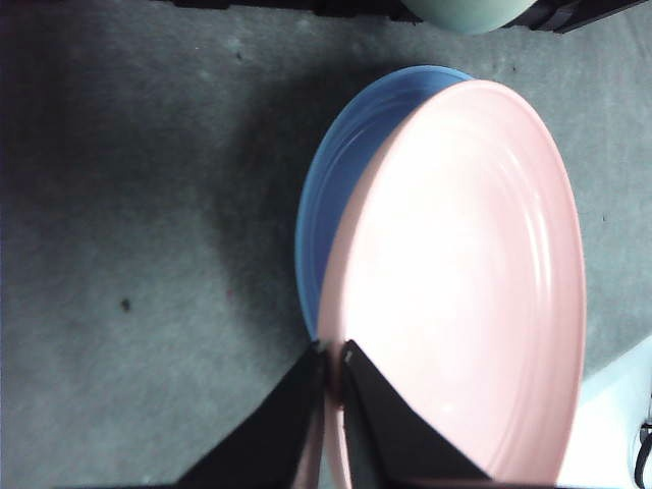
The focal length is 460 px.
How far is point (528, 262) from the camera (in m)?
0.247
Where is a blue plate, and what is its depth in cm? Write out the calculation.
Location: (350, 154)
Edge pixels: (296, 275), (423, 65)
Span in pixels = √((423 − 296)² + (275 − 65)²) = 245 px
Real span ≈ 12.5 cm
Depth = focal length × real span ÷ span in pixels = 460 × 12.5 ÷ 245 = 23.5 cm
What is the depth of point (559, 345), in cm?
25.4
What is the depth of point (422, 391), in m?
0.179
